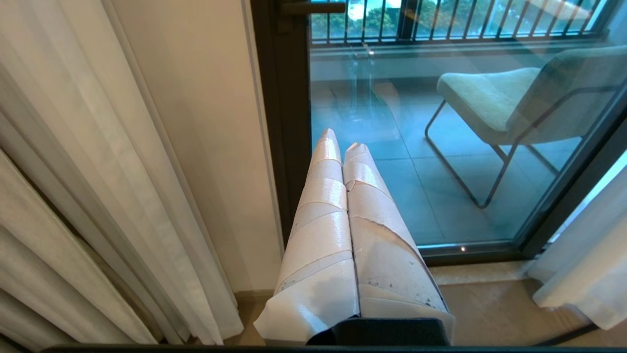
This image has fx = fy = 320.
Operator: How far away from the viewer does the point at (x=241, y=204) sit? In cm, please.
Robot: 89.3cm
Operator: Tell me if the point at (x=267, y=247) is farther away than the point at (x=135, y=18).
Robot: yes
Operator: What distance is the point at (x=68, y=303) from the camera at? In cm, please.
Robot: 66.9cm
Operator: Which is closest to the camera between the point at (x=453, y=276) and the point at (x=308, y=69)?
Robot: the point at (x=308, y=69)
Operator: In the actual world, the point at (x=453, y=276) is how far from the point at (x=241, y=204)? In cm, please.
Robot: 90.9cm
